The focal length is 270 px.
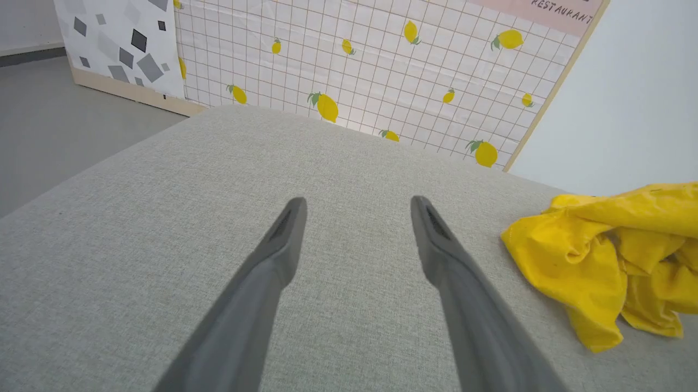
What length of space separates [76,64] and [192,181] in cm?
134.4

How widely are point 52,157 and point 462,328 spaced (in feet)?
3.768

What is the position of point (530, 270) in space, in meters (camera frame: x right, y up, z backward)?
(0.163, -0.076, -0.233)

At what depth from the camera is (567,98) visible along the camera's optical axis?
93.8 centimetres

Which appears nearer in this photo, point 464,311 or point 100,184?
point 464,311

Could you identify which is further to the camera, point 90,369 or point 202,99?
point 202,99

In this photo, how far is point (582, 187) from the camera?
1104mm

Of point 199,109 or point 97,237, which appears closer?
point 97,237

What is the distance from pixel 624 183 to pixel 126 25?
2041 mm

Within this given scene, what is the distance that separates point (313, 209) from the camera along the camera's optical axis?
26.3cm

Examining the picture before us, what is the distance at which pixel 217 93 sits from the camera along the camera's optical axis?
3.292 feet

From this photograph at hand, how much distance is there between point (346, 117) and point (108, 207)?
80.6 centimetres

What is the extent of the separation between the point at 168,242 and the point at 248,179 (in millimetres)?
98

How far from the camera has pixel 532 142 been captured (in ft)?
3.408

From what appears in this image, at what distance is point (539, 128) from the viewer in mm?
1004

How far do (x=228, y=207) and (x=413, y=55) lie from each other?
767mm

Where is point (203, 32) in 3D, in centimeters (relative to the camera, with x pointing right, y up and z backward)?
(-49.2, 52.4, -88.6)

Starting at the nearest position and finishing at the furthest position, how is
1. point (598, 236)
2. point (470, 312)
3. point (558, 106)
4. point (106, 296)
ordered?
point (470, 312)
point (106, 296)
point (598, 236)
point (558, 106)

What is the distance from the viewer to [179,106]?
106.9cm

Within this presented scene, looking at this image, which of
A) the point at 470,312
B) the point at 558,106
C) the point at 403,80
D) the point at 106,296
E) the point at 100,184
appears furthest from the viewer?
the point at 558,106

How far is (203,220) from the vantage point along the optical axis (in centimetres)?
23.0

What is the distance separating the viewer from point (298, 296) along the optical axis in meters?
0.191

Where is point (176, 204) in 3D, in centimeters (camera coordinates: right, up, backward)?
(-15.6, -1.7, -23.9)
